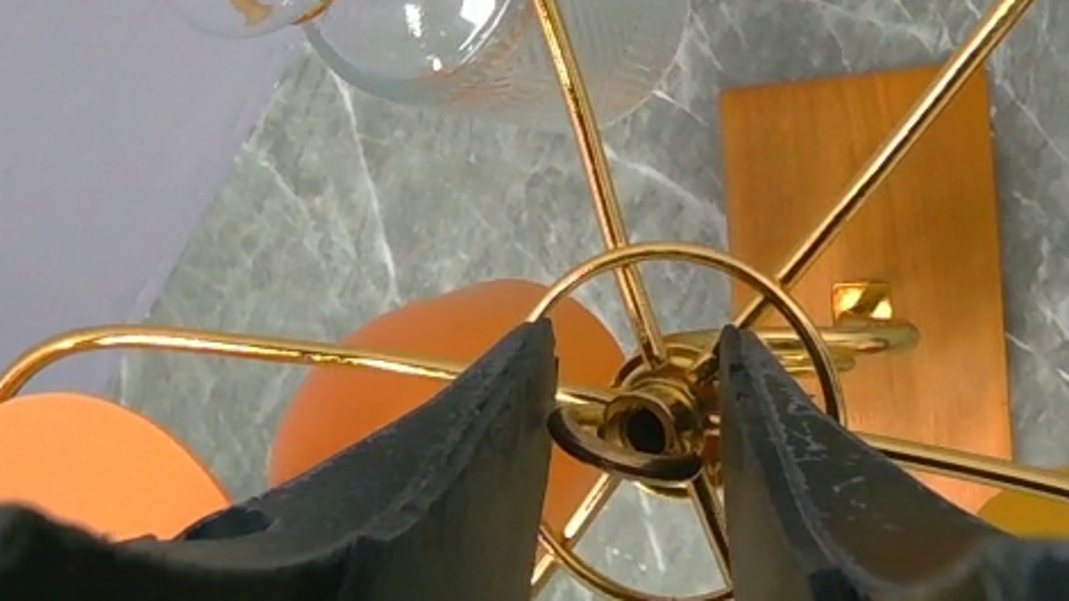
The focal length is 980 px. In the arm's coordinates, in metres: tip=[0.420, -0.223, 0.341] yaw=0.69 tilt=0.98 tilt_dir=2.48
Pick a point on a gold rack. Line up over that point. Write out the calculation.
Gold rack: pixel (666, 382)
Where the gripper would land: (875, 311)
Error right in the picture: about 0.005 m (measured parallel to the ground, though from here the point appears left of the landing spot)
Error up in the picture: about -0.005 m
Picture right, in the arm's axes = (cos(yaw), sin(yaw)) = (cos(0.69), sin(0.69)) = (0.771, 0.637)
Picture up, in the arm's axes = (-sin(yaw), cos(yaw)) = (-0.637, 0.771)
Move = error right * picture right + error up * picture up = 0.005 * (0.771, 0.637) + (-0.005) * (-0.637, 0.771) = (0.007, -0.001) m
Goal = tip + move = (0.420, -0.223) + (0.007, -0.001) = (0.427, -0.224) m
Distance to move = sqrt(0.007^2 + (-0.001)^2) = 0.007 m
Lined up to begin with (within 0.02 m)? 0.007 < 0.02, so yes
